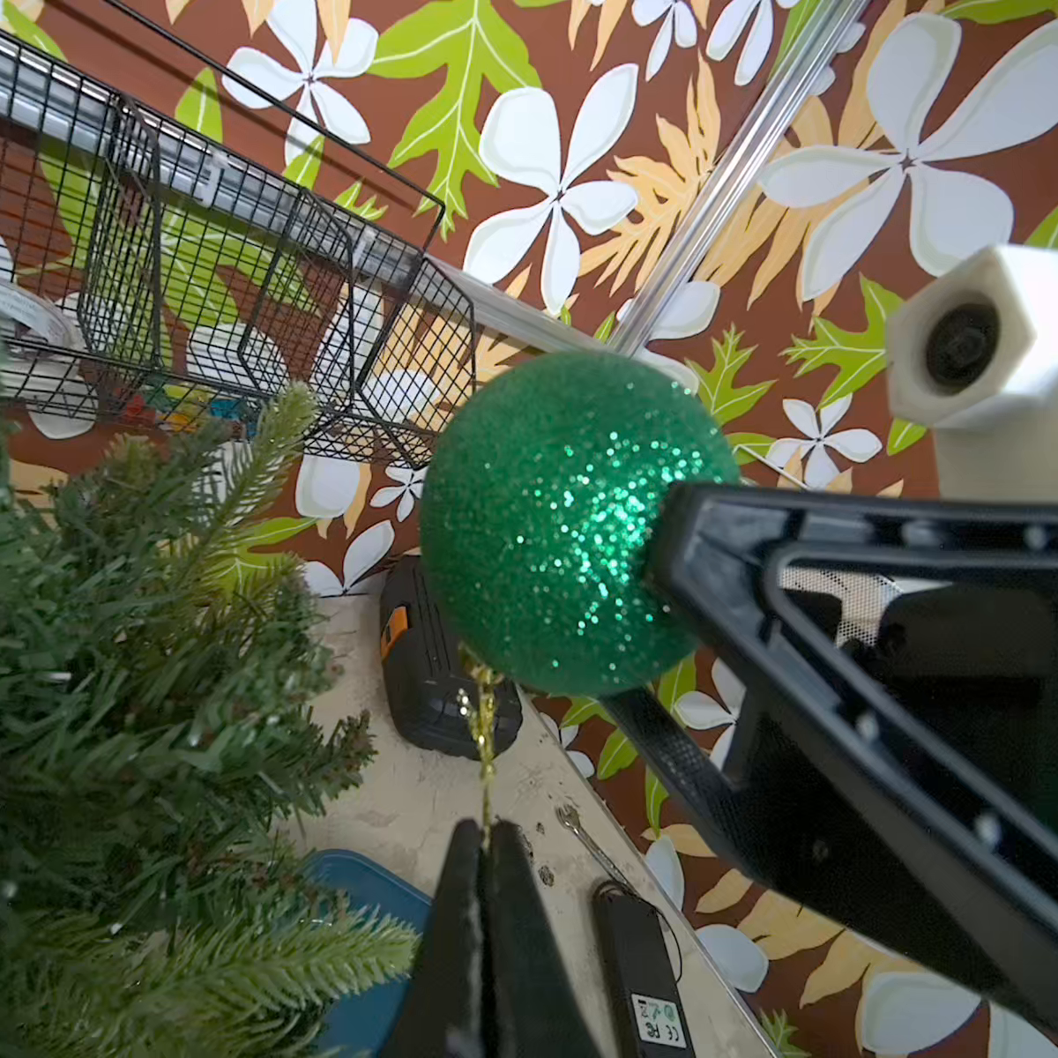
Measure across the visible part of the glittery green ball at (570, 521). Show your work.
Actual size ≈ 5.1 cm
Edges: (528, 684), (613, 356)
Size in the image = sqrt((613 - 528)^2 + (684 - 356)^2) = 339 px
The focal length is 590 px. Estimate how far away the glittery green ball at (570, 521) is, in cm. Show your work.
Distance = focal length * actual size / size in the image = 590 * 5.1 / 339 = 8.9 cm
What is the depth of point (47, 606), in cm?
12.8
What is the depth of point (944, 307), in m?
0.14
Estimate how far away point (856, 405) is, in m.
0.61
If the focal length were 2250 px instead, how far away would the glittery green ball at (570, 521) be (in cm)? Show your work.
Distance = focal length * actual size / size in the image = 2250 * 5.1 / 339 = 33.8 cm
